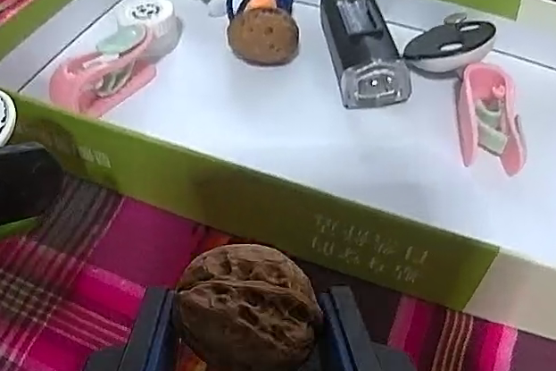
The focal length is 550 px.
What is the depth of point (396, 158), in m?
0.200
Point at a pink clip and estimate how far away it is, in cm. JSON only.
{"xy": [79, 83], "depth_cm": 20.6}
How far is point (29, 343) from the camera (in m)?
0.157
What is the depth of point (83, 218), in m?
0.190
